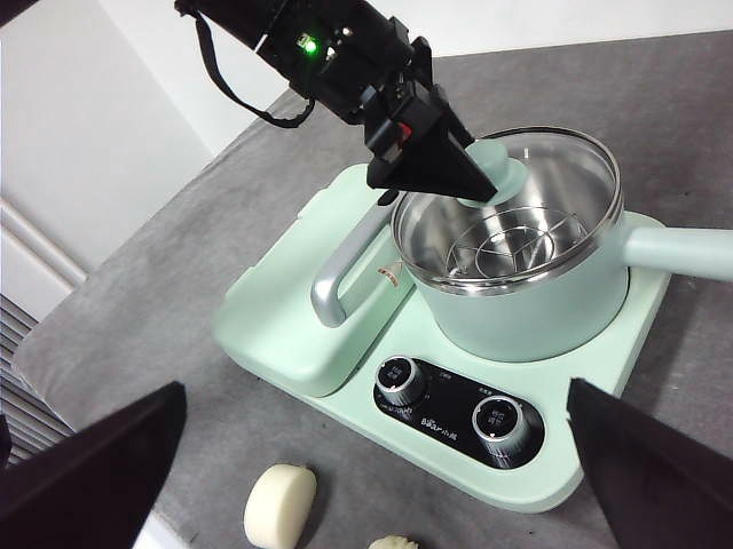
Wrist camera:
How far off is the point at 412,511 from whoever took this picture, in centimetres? Approximately 38.7 centimetres
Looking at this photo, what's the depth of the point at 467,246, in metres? Approximately 0.385 metres
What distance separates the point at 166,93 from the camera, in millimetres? Approximately 1530 millimetres
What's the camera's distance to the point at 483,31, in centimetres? Approximately 81.5 centimetres
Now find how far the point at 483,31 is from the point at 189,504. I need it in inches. Approximately 30.0 inches
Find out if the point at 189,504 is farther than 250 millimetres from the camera Yes
